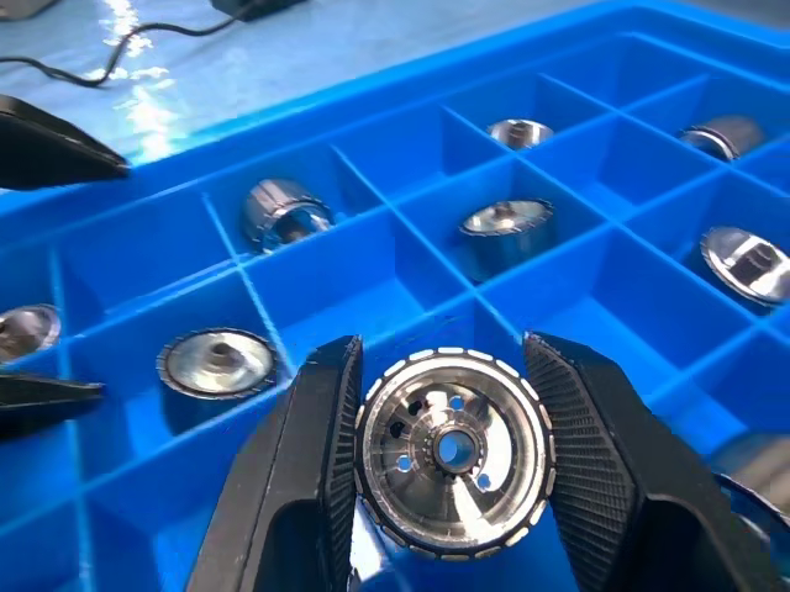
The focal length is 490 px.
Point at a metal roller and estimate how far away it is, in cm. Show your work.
Position in the image: (457, 474)
Edge pixels: (455, 348), (455, 559)
Size in pixels = 559 − 348 = 211 px
Physical size ≈ 3.4 cm
Distance = focal length × physical size ÷ size in pixels = 490 × 3.4 ÷ 211 = 7.9 cm
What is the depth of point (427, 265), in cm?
16.9
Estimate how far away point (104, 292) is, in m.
0.187
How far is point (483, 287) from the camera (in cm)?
14.7
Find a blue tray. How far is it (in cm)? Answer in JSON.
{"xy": [103, 512], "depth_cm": 11.7}
